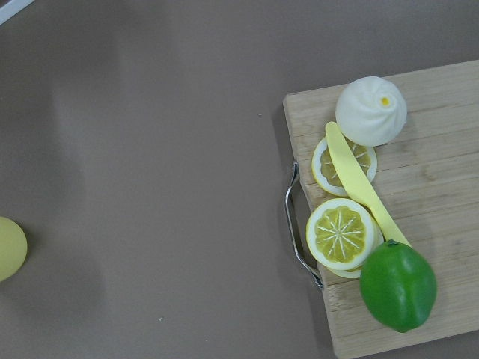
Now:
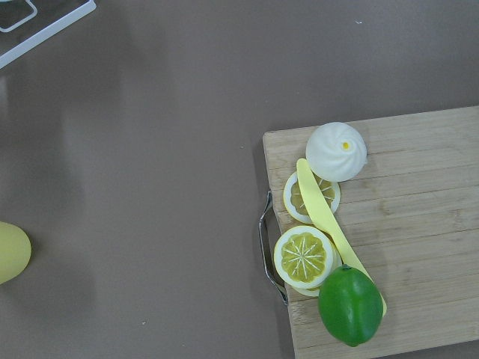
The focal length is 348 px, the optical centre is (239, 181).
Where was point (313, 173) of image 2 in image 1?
[346, 137]
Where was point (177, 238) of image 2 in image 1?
[192, 222]
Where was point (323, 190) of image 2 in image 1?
[358, 156]
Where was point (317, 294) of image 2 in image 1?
[358, 275]
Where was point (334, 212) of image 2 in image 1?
[371, 182]
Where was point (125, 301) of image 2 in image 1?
[138, 296]
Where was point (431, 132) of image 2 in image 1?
[475, 85]
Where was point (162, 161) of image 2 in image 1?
[169, 135]
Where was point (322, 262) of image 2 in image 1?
[361, 238]
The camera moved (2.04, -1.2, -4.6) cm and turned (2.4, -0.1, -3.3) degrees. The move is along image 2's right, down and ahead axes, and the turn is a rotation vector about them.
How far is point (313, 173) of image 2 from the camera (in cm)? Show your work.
Same point in image 1: (346, 137)
Lens distortion: small
Corrected for the turn = (346, 137) rotated by (-2.4, 0.1, 3.3) degrees = (348, 158)
Shift in x = 348 − 313 = 35 px
Pixels from centre = 348 − 239 = 109 px
Depth = (focal length × move right − pixels from centre × move ahead) ÷ shift = (348 × 2.04 − 109 × (-4.6)) ÷ 35 = (709.92 − (-501.4)) ÷ 35 = 1211.32 ÷ 35 = 34.6 cm
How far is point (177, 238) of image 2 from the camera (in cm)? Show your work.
Same point in image 1: (192, 222)
Lens distortion: small
Corrected for the turn = (192, 222) rotated by (-2.4, 0.1, 3.3) degrees = (190, 234)
Shift in x = 190 − 177 = 13 px
Pixels from centre = 190 − 239 = -49 px
Depth = (focal length × move right − pixels from centre × move ahead) ÷ shift = (348 × 2.04 − (-49) × (-4.6)) ÷ 13 = (709.92 − 225.4) ÷ 13 = 484.52 ÷ 13 = 37.3 cm
